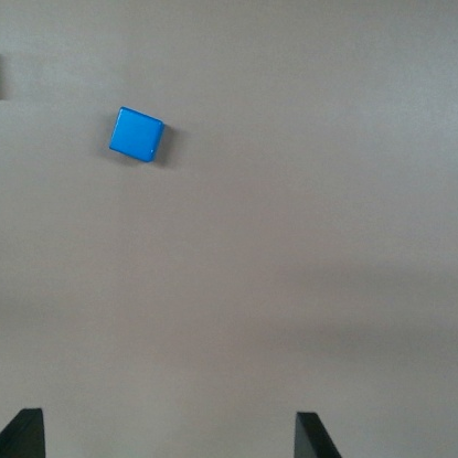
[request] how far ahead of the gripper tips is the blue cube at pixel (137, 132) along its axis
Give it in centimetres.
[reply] I'd say 34.9 centimetres.
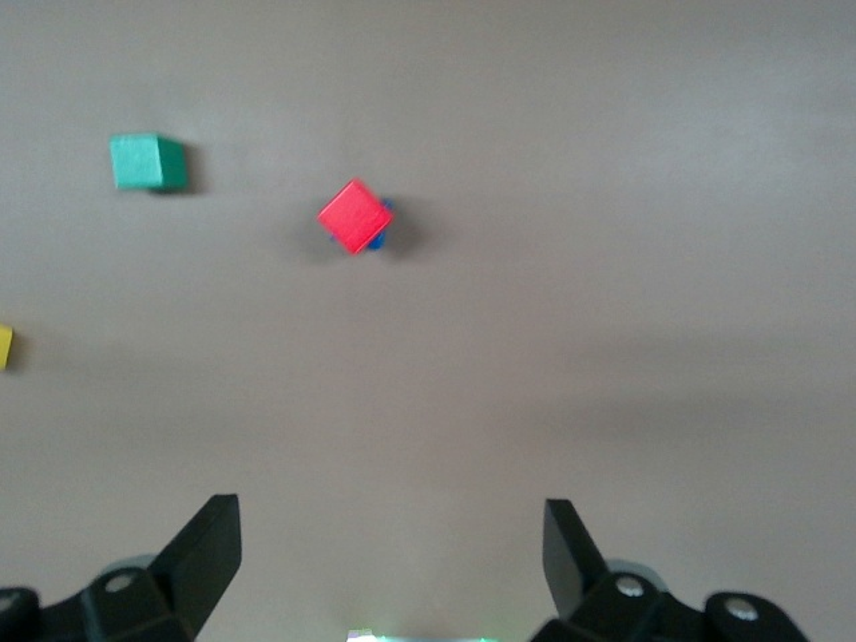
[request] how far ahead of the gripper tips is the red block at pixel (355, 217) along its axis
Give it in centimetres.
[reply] I'd say 31.7 centimetres.
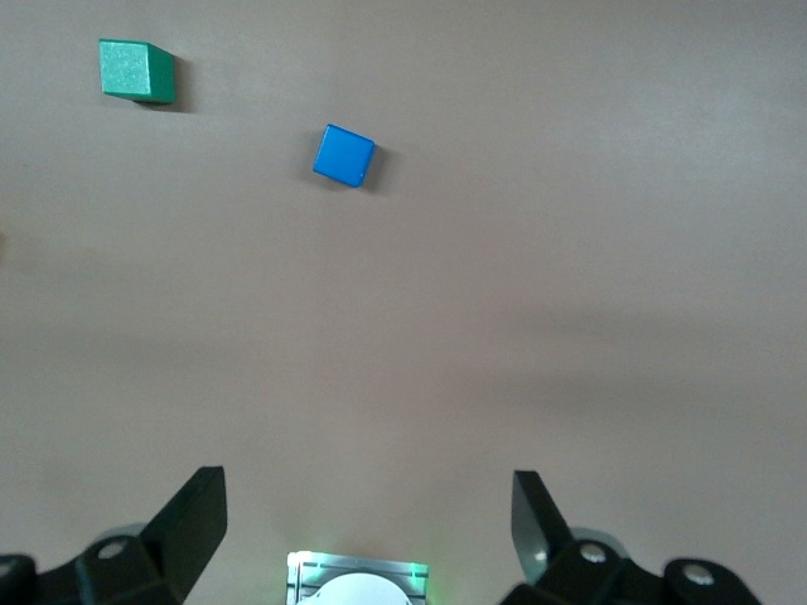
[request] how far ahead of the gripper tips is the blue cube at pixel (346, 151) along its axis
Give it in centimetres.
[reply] I'd say 35.0 centimetres.
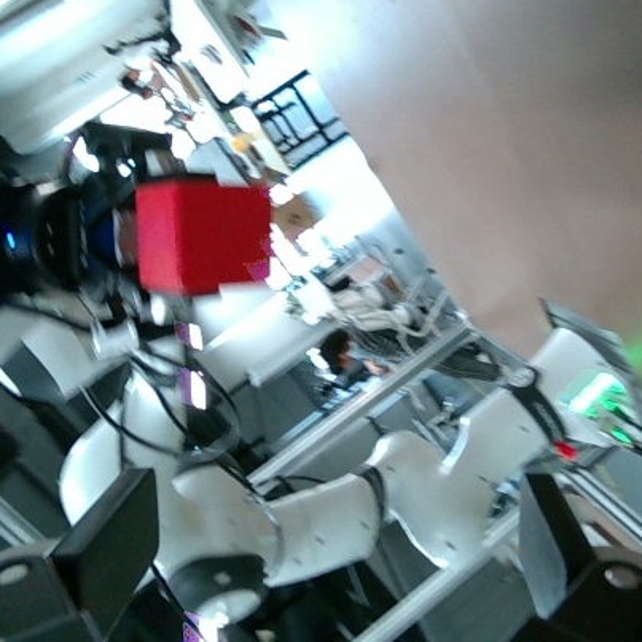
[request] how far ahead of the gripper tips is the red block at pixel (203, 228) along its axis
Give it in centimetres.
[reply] I'd say 10.2 centimetres.
